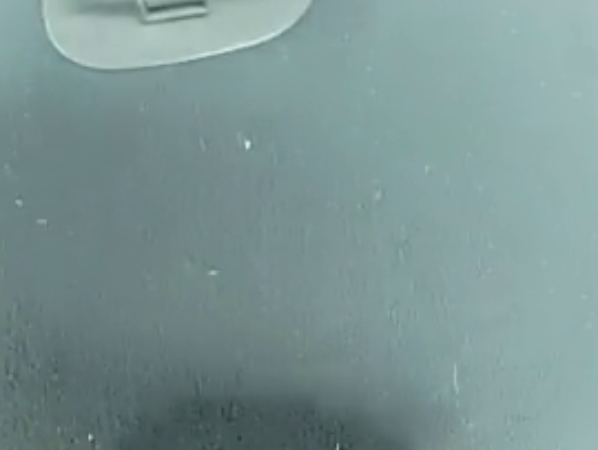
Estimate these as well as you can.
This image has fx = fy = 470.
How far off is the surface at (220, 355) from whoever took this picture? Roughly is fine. It's roughly 109mm from the lens.
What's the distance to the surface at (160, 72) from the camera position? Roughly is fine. Its depth is about 122mm.
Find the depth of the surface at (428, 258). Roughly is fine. 121mm from the camera.
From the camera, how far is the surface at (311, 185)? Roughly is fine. Somewhere near 121mm.
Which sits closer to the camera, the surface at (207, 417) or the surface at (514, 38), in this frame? I'd say the surface at (207, 417).
